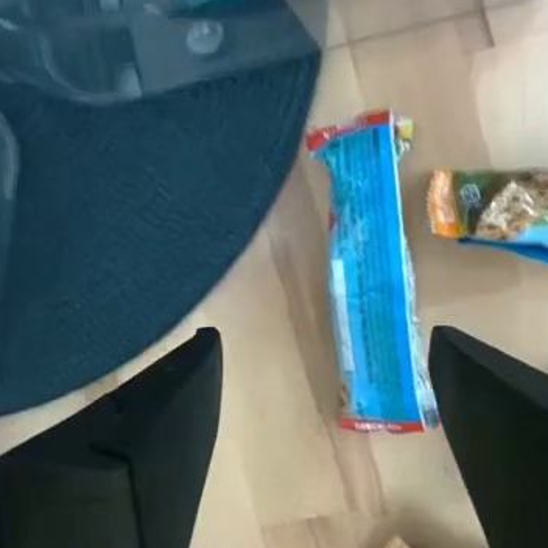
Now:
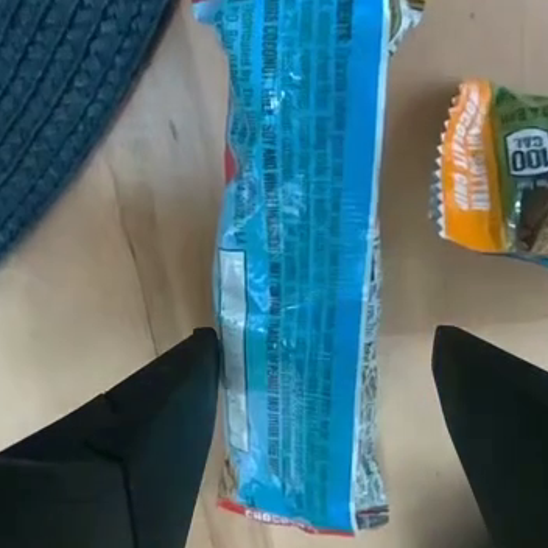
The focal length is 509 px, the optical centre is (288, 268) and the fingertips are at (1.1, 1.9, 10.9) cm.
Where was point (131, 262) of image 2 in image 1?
[280, 283]
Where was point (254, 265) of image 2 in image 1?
[348, 265]
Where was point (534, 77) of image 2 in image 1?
[471, 163]
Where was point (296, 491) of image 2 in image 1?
[386, 399]
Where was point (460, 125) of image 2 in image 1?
[437, 188]
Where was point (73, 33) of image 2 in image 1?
[248, 171]
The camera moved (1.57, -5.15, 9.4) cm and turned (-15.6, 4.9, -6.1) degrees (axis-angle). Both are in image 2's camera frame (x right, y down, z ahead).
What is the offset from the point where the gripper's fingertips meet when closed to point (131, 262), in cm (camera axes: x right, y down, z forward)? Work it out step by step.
Same point in image 1: (280, 283)
Lens distortion: small
Without the rotation = (280, 283) rotated by (15.6, -4.9, 6.1) degrees = (241, 138)
Parallax in y = 138 - 262 = -124 px
Pixels from centre = 138 - 268 = -130 px
Depth = (focal length * move down - pixels from centre * move ahead) / parallax = (509 * (-5.15) - (-130) * 9.4) / (-124) = (-2621.35 - (-1222)) / (-124) = -1399.35 / (-124) = 11.3 cm
Right of the camera = (x - centre x) * depth / focal length = (131 - 288) * 11.3 / 509 = -3.5 cm
Down from the camera = (y - centre y) * depth / focal length = (262 - 268) * 11.3 / 509 = -0.1 cm
From the fingertips = (right, down, depth) - fingertips = (-3.5, -0.1, 11.3) - (1.1, 1.9, 10.9) = (-4.6, -2.0, 0.4) cm
Is that point where the fingertips would close? maybe
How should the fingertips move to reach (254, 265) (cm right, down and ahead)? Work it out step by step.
Same point in image 1: (348, 265)
Lens distortion: small
Without the rotation = (348, 265) rotated by (15.6, -4.9, 6.1) degrees = (313, 128)
Parallax in y = 128 - 265 = -137 px
Pixels from centre = 128 - 268 = -140 px
Depth = (focal length * move down - pixels from centre * move ahead) / parallax = (509 * (-5.15) - (-140) * 9.4) / (-137) = (-2621.35 - (-1316)) / (-137) = -1305.35 / (-137) = 9.5 cm
Right of the camera = (x - centre x) * depth / focal length = (254 - 288) * 9.5 / 509 = -0.6 cm
Down from the camera = (y - centre y) * depth / focal length = (265 - 268) * 9.5 / 509 = -0.1 cm
From the fingertips = (right, down, depth) - fingertips = (-0.6, -0.1, 9.5) - (1.1, 1.9, 10.9) = (-1.7, -2.0, -1.4) cm
Is that point where the fingertips would close? no
